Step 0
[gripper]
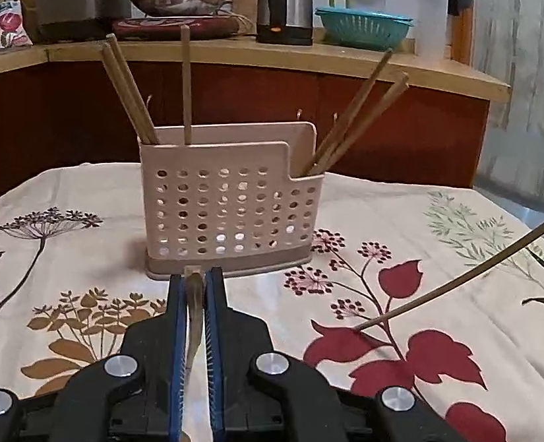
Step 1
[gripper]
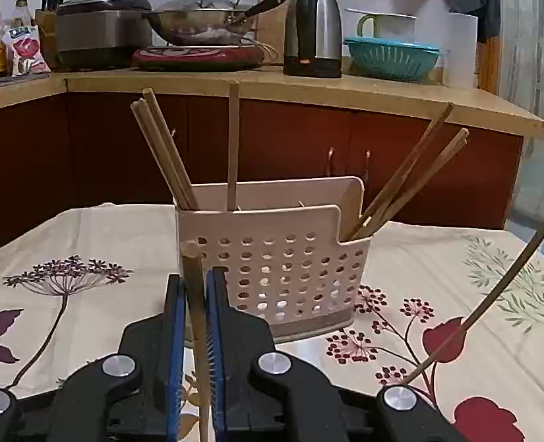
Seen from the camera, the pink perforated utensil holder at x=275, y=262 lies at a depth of 0.349 meters.
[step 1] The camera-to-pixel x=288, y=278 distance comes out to 0.363 meters.
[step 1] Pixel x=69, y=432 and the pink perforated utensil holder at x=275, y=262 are 0.295 meters apart.
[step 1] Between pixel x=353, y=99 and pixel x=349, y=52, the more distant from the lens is pixel x=349, y=52.
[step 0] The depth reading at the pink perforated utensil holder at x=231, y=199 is 0.381 meters.
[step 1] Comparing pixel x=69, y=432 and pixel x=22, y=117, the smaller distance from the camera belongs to pixel x=69, y=432.
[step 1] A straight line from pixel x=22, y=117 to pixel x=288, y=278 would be 0.786 meters long.
